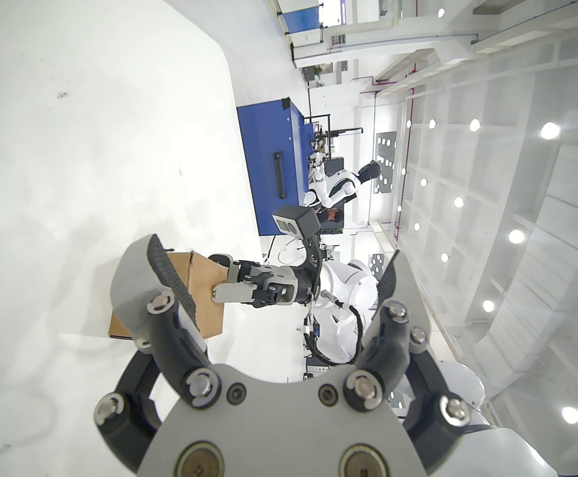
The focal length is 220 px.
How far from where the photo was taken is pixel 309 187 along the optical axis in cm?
241.1

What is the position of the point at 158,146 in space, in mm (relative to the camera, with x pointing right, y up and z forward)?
(-159, 126, 272)

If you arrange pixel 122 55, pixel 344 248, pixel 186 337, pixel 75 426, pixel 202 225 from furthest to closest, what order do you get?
pixel 344 248 → pixel 202 225 → pixel 122 55 → pixel 75 426 → pixel 186 337

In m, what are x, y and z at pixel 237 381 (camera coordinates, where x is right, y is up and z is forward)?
(-0.013, -0.041, 0.064)

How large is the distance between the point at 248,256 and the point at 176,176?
31.2 centimetres

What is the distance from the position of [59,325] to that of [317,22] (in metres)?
6.323

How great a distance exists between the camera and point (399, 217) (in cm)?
720.2

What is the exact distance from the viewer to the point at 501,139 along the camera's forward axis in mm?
3915

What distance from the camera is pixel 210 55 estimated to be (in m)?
0.407

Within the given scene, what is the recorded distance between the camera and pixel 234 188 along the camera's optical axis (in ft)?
1.664

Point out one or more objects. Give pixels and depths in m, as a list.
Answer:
- blue cabinet (267, 170): 0.656 m
- brown carton (206, 279): 0.246 m
- white table (90, 112): 0.186 m

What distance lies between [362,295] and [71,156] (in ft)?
1.374

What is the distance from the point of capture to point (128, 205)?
227mm

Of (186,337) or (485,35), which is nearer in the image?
(186,337)

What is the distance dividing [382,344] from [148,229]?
10.70 inches

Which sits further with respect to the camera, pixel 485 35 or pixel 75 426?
pixel 485 35

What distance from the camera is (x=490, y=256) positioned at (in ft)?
14.435

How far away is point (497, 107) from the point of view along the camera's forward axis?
3.866m
